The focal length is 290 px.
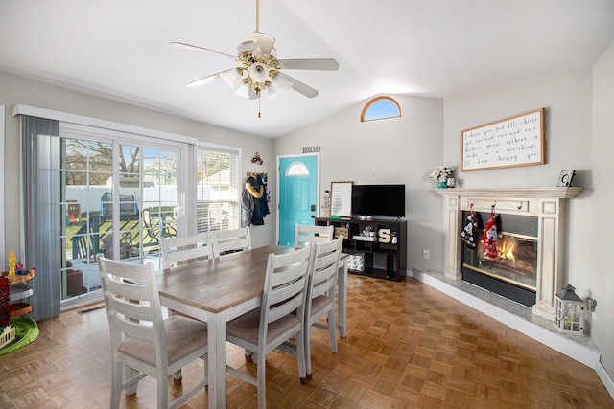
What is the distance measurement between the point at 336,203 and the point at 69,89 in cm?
372

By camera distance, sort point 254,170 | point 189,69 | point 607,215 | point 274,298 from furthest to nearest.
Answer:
point 254,170 → point 189,69 → point 607,215 → point 274,298

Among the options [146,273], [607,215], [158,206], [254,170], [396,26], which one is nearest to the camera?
[146,273]

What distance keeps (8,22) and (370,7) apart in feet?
8.80

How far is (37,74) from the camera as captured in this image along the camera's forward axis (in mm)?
2676

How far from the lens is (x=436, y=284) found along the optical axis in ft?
12.9

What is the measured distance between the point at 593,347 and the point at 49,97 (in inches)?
205

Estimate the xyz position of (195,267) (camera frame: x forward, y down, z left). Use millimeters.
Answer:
(2090, 455, 804)

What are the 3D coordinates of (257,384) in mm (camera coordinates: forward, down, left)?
(1640, 1017, 279)

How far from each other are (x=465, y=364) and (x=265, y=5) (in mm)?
3303

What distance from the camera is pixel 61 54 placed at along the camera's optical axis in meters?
2.48

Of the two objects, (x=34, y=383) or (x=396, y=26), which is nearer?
(x=34, y=383)

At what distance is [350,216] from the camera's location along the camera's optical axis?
4762 millimetres

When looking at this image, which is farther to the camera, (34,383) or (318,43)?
(318,43)

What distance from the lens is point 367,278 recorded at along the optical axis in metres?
4.42

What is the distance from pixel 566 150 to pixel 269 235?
4.56 metres

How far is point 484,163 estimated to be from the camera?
3465 mm

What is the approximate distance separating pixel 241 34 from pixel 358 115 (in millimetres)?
2632

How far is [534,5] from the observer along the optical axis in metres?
1.96

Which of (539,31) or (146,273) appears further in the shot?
(539,31)

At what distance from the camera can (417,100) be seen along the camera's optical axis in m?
4.40

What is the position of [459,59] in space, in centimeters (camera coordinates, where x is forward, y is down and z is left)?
(290, -144, -152)

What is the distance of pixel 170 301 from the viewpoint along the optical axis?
5.03ft
